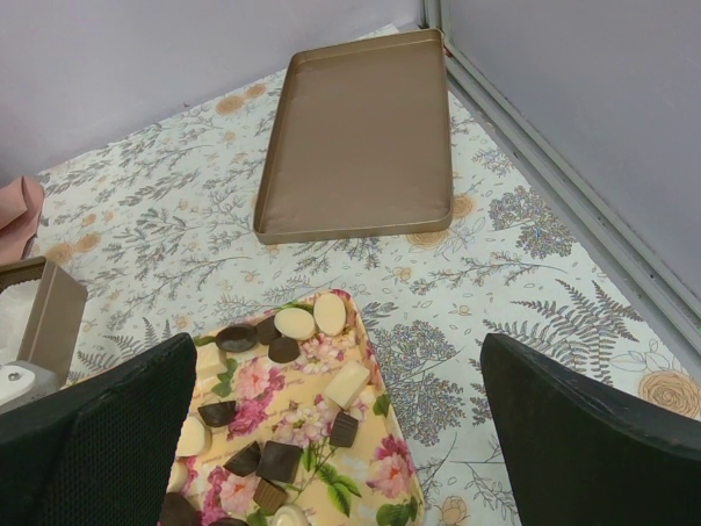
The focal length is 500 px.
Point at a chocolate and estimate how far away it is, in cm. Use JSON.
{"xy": [281, 455], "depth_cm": 37.1}
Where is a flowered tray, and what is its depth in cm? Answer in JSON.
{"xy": [356, 492], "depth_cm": 36.2}
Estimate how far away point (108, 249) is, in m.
0.57
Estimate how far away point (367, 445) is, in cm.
37.9
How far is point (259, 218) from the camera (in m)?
0.53
